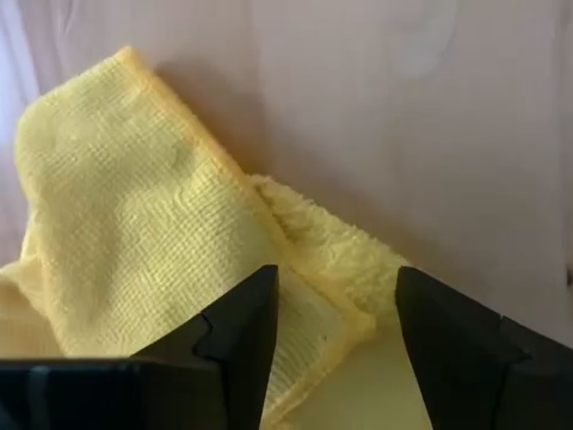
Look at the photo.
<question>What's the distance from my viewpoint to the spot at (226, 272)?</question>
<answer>113 millimetres.</answer>
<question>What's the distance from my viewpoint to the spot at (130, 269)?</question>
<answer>125 millimetres.</answer>
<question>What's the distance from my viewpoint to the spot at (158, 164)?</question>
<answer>120 millimetres.</answer>
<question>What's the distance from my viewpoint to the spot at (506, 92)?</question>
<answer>111 millimetres.</answer>
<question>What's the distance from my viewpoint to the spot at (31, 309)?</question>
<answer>148 millimetres.</answer>
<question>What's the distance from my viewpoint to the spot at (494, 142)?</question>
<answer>115 millimetres.</answer>
